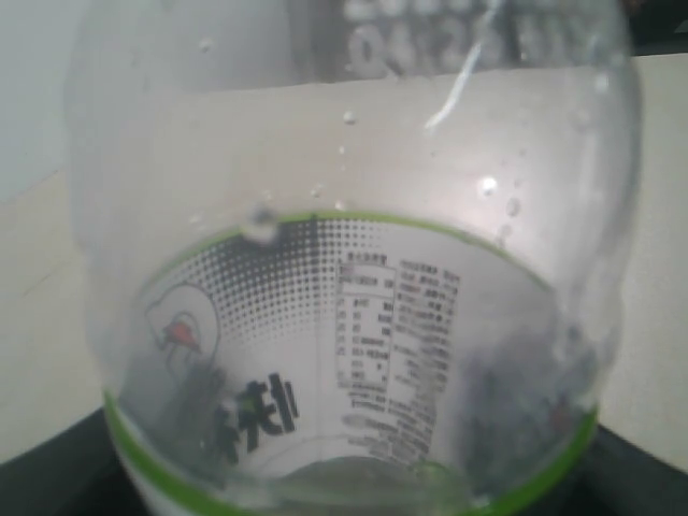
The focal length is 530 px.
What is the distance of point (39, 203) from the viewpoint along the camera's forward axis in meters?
0.49

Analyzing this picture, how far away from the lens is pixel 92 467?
0.07 meters

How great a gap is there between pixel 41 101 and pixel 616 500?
1.977ft

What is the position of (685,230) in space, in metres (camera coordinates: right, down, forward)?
(0.203, -0.002, 0.315)

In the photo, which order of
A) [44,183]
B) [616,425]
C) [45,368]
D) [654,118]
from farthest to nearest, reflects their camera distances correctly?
[44,183] → [654,118] → [45,368] → [616,425]

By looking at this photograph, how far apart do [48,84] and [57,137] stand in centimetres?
5.3

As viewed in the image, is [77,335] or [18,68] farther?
[18,68]

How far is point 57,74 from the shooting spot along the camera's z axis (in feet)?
1.82

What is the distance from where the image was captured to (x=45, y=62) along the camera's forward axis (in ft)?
1.77

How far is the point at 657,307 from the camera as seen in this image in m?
0.26

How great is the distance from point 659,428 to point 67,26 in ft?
2.03

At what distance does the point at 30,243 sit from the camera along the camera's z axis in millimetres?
427

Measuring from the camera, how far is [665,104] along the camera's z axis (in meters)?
0.48

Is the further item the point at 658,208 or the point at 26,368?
the point at 658,208

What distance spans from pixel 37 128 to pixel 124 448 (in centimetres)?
55.3

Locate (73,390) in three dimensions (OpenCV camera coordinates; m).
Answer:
(-0.137, 0.080, 0.273)

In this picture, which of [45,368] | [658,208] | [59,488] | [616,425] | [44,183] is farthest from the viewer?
[44,183]

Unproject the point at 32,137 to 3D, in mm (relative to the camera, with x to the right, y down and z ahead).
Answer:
(-306, -96, 529)

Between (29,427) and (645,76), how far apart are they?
2.008ft

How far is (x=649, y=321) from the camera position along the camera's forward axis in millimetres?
256

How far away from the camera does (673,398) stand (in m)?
0.22

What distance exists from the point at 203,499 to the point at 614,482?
5.2 centimetres
